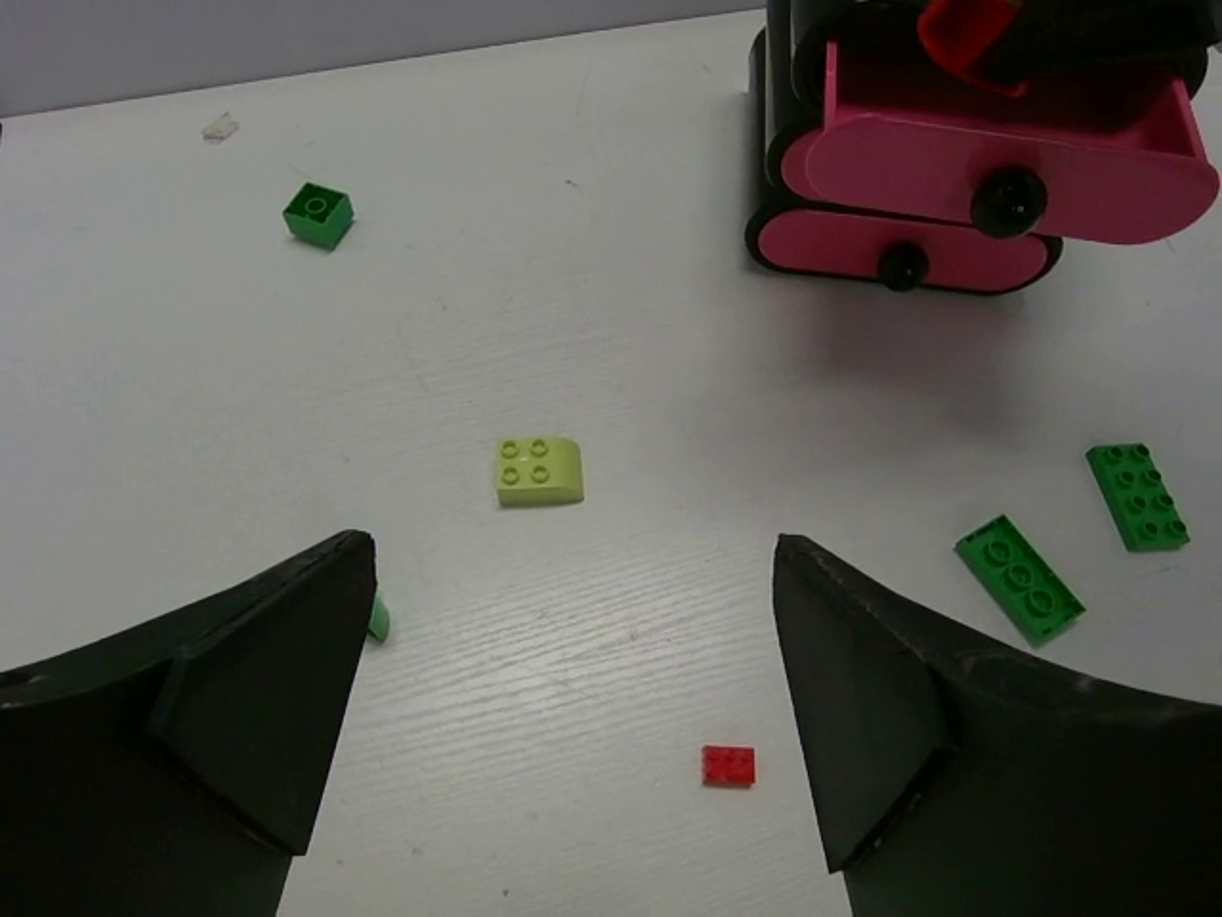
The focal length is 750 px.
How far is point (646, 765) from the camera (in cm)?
36.0
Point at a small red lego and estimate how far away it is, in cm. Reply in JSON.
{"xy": [728, 765], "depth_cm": 35.4}
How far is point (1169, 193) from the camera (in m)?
0.334
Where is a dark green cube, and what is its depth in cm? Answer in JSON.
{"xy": [321, 214], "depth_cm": 49.2}
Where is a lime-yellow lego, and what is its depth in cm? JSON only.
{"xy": [541, 469], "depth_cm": 41.0}
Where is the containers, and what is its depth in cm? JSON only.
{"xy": [995, 172], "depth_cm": 33.2}
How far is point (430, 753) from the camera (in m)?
0.359
